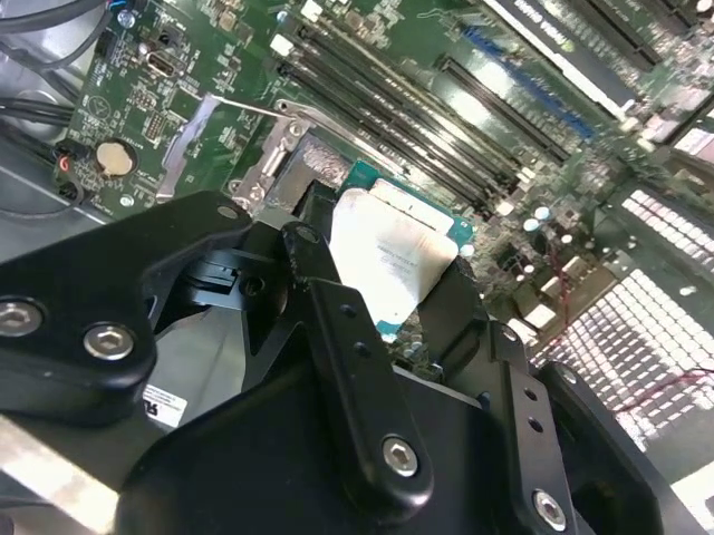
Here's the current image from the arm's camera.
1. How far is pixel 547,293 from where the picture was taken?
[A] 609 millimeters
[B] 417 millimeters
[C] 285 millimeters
C
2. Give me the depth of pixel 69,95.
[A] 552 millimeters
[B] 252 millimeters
B
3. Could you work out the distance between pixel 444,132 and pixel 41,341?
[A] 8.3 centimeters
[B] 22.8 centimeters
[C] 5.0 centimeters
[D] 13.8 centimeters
B
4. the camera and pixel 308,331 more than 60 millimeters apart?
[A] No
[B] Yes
B
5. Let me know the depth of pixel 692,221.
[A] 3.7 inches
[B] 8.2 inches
B
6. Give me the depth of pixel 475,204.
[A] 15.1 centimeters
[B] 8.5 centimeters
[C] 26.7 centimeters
C
